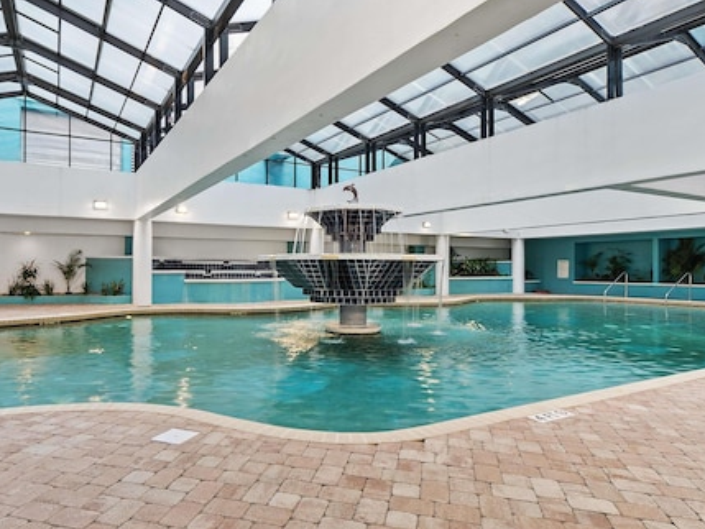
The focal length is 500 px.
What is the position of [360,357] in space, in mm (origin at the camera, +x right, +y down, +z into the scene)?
(96, 1475, 7946)

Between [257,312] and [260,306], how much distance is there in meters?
0.45

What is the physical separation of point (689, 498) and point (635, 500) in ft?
1.05

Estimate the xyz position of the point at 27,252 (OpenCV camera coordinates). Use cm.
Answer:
(-978, -37, 1398)

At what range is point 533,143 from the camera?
9.93 meters

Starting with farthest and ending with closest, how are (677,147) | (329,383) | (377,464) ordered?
(677,147) → (329,383) → (377,464)

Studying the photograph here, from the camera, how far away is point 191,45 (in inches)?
360

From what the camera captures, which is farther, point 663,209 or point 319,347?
point 663,209

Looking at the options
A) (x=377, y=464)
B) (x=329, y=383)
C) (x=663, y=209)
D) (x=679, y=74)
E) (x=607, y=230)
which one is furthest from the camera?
(x=607, y=230)

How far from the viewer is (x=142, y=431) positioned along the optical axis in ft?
12.1

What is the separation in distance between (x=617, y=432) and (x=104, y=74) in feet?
41.1

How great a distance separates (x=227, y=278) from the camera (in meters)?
14.9

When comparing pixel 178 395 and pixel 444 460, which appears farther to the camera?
pixel 178 395

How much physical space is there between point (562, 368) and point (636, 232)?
47.7 feet

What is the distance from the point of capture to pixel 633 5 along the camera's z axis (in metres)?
8.35

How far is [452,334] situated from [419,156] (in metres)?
5.22

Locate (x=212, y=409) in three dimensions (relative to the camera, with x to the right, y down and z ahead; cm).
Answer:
(-147, 151, 504)

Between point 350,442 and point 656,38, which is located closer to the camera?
point 350,442

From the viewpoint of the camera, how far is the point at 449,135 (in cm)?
1379

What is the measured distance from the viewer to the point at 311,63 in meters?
4.77

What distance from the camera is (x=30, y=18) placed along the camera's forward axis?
9.75m

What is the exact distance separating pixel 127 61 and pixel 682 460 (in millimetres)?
11520

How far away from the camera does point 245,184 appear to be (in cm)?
1650
